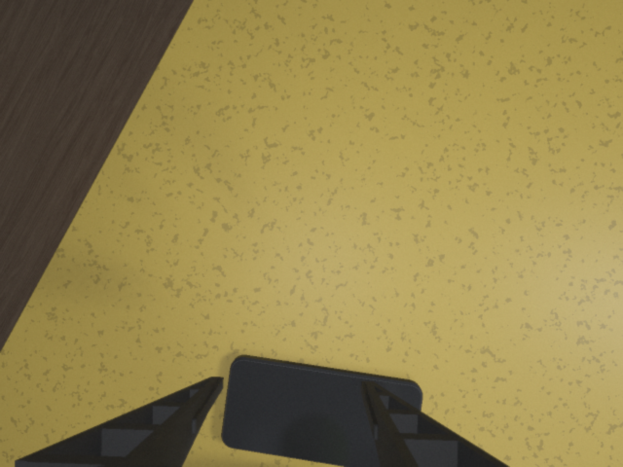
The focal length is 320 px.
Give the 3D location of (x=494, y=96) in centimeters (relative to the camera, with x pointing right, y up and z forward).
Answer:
(13.9, 10.4, 24.5)

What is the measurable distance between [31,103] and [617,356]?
4.705 feet

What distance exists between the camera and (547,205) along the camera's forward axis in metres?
0.24

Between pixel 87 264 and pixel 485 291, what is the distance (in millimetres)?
314

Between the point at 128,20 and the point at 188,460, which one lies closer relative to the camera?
the point at 188,460

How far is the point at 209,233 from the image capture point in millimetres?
255

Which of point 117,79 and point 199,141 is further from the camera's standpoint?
point 117,79

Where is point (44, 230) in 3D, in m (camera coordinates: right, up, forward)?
(-0.837, 0.011, 1.011)

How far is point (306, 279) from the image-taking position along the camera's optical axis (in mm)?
252

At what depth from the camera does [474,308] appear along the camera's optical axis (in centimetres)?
24.7

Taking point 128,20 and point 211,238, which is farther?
point 128,20

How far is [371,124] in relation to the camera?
0.25m

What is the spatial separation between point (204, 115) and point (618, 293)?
0.34 metres

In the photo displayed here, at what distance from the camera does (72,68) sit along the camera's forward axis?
100.2cm

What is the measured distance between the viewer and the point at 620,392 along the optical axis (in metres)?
0.24

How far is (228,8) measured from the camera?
0.25 meters

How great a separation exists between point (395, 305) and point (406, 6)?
230mm
